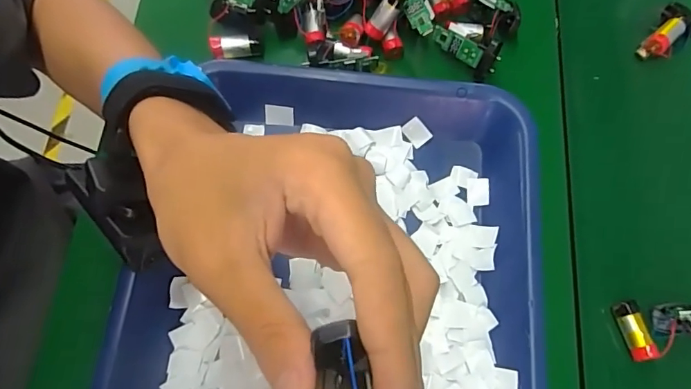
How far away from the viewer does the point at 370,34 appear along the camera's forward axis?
35.9 cm

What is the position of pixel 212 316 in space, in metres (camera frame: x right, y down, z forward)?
(-0.085, 0.078, 0.301)

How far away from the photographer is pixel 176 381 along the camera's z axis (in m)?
0.284

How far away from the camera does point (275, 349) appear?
14.1 centimetres

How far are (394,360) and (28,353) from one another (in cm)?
30.6

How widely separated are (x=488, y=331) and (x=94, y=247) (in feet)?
0.946

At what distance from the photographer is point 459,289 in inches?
11.93

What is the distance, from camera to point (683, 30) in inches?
14.22

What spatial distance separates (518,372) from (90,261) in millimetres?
306

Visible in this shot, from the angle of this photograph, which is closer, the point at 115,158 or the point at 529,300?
the point at 115,158

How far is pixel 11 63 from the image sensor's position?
28.2 centimetres

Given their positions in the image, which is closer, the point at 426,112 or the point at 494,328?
the point at 494,328

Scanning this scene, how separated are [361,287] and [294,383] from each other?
0.035 m

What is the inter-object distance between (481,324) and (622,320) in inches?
3.77

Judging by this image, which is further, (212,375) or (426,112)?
(426,112)

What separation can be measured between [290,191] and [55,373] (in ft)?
0.916

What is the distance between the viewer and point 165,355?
28.9 centimetres

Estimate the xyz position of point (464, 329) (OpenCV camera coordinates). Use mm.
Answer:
(75, 85, 287)

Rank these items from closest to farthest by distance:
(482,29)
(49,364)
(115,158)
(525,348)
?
(115,158), (525,348), (49,364), (482,29)

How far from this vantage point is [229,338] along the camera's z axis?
0.295 meters

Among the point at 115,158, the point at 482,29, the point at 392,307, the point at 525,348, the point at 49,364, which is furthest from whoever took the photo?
the point at 482,29

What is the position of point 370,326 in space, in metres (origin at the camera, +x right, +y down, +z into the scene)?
(0.007, 0.036, 0.127)

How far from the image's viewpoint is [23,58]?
0.290 m
